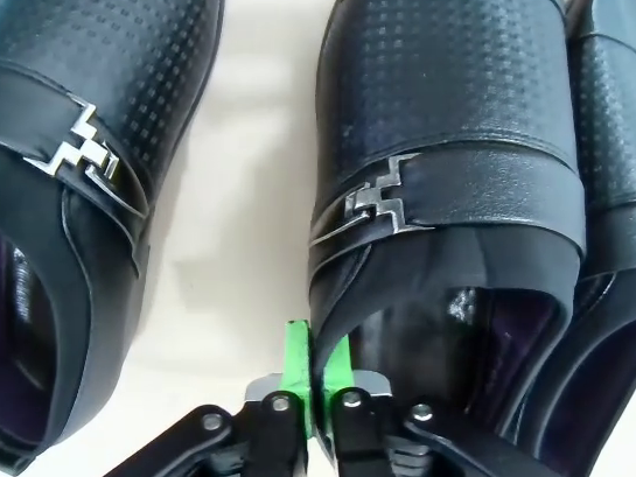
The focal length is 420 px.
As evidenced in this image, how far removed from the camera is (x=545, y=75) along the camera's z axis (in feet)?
0.39

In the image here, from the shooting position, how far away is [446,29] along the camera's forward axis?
121 mm

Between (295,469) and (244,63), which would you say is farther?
(244,63)

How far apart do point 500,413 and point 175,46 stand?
0.558 ft

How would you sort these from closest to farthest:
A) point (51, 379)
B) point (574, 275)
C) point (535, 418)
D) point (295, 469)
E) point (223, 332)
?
1. point (295, 469)
2. point (574, 275)
3. point (535, 418)
4. point (51, 379)
5. point (223, 332)

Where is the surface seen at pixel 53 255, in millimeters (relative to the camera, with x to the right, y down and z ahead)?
(-73, 4, 101)

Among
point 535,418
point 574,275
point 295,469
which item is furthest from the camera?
point 535,418

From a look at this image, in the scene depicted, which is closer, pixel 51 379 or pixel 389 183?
pixel 389 183

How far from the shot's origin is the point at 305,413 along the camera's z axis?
110 mm

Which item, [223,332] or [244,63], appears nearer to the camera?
[244,63]

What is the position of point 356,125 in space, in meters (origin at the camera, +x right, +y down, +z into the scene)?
(0.012, -0.036, 0.131)

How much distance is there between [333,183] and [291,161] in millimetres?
55

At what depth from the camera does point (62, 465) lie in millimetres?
234

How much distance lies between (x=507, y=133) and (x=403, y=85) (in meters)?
0.04

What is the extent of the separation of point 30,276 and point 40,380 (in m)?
0.05

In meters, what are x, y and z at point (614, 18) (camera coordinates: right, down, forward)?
(0.130, -0.098, 0.134)

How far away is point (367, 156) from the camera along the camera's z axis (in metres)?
0.12

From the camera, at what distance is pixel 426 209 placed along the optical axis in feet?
0.35

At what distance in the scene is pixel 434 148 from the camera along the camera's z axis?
0.11 meters

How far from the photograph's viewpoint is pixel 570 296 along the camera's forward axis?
0.10 metres

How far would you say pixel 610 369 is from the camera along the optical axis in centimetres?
15.4

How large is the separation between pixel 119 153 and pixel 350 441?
0.10m

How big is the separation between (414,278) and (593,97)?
0.363 ft
